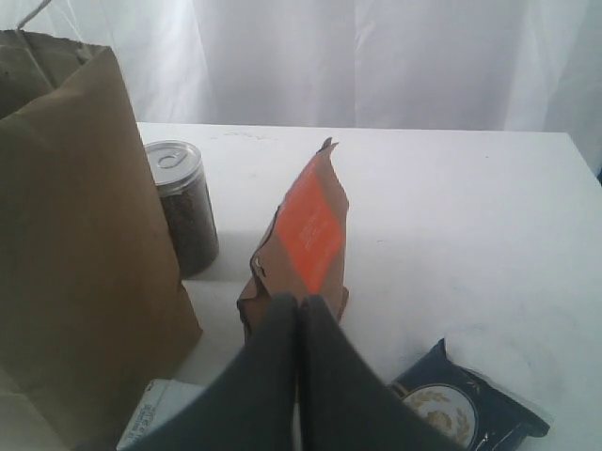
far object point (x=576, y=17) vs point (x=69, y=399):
Point (x=576, y=17)
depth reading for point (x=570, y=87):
64.4 cm
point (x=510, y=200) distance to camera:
54.3 cm
